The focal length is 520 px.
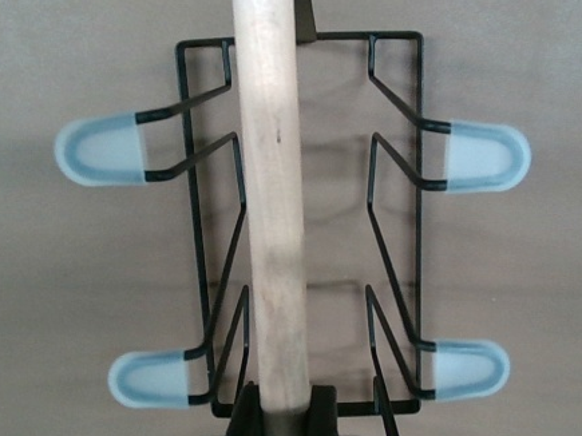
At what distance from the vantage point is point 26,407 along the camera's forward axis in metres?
0.344

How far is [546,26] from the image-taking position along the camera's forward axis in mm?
267

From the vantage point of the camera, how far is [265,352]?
13.7cm

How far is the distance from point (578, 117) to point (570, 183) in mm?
38

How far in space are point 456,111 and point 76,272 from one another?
0.793 ft

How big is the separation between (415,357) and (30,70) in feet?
0.916

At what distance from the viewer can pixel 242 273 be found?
0.311 metres

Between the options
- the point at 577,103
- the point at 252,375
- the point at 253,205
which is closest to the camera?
the point at 253,205

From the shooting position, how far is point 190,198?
0.304 m

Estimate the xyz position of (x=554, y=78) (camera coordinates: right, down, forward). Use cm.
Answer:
(14.3, -7.6, 27.3)

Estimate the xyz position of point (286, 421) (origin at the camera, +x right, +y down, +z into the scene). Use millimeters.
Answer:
(-1, 55, 140)

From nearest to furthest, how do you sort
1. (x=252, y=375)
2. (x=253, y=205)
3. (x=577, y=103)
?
(x=253, y=205)
(x=577, y=103)
(x=252, y=375)

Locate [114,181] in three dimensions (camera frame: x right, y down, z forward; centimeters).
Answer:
(-4.8, -1.0, 14.3)

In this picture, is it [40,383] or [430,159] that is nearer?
[430,159]

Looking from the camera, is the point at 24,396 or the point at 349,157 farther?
the point at 24,396

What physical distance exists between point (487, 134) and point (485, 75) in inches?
6.55

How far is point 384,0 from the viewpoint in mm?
271

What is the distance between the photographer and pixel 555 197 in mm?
288

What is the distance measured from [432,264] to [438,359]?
163 millimetres

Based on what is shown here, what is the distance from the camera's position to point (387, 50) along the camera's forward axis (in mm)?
277

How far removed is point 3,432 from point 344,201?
10.72 inches

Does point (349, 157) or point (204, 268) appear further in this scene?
point (204, 268)

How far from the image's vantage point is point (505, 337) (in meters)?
0.310
